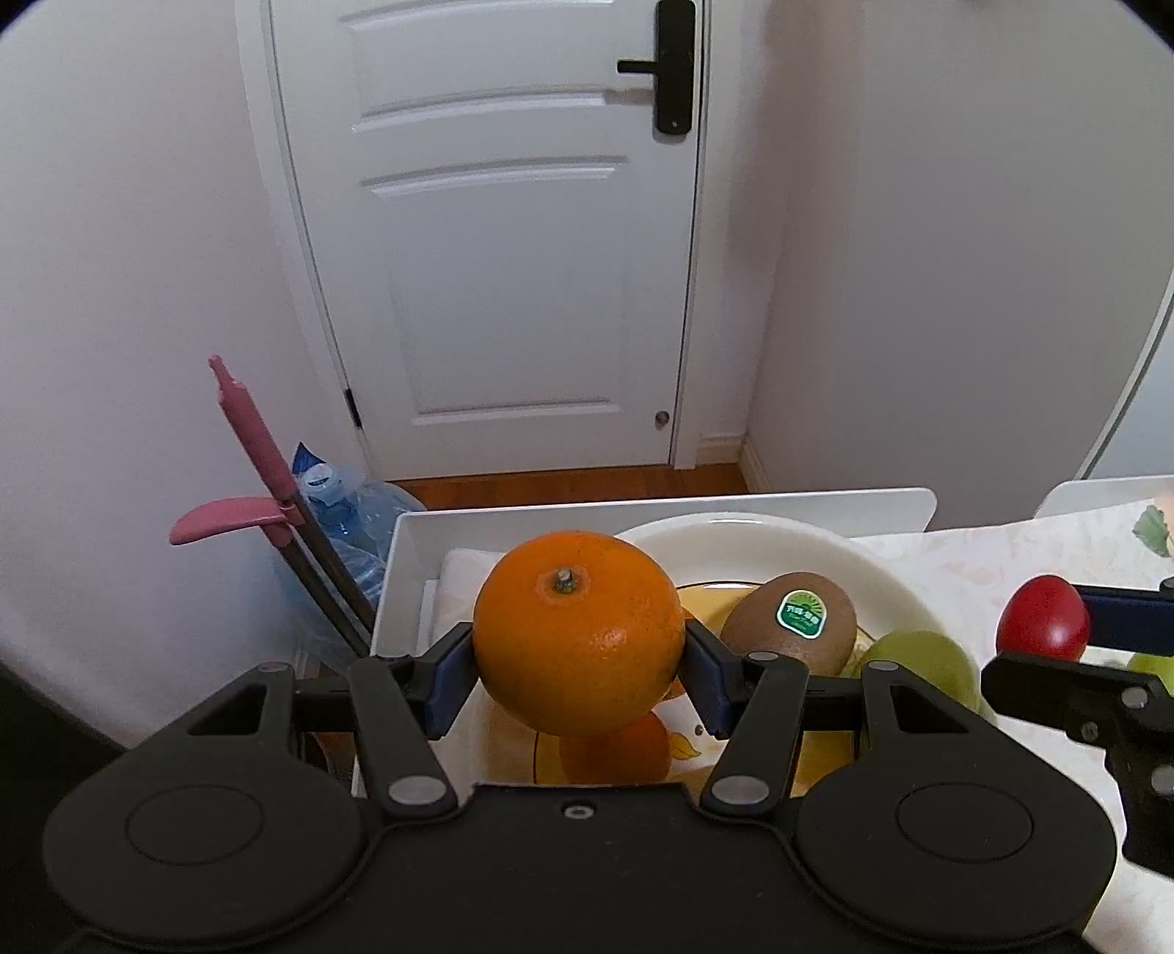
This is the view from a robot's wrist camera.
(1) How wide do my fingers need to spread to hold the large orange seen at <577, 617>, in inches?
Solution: ~2 in.
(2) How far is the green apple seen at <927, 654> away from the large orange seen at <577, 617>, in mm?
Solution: ~134 mm.
